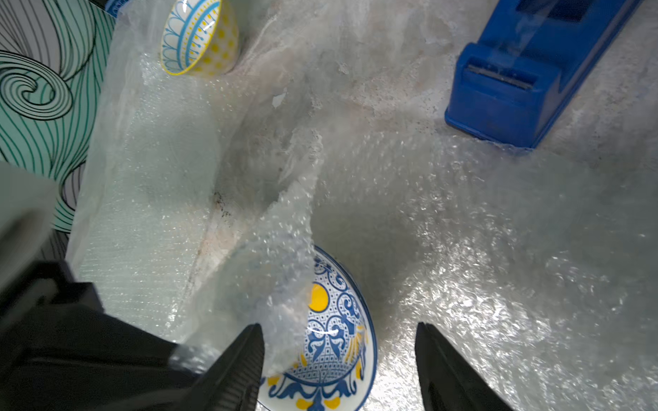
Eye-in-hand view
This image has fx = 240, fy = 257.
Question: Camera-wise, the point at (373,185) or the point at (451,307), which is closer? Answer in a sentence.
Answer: The point at (451,307) is nearer.

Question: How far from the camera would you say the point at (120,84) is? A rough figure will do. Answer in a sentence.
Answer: It's roughly 0.50 metres from the lens.

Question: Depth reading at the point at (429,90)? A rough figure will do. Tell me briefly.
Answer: About 0.20 metres.

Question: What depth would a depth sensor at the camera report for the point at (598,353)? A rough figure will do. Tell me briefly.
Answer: 0.13 metres, roughly.

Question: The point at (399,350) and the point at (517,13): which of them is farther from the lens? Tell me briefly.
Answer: The point at (399,350), by depth.

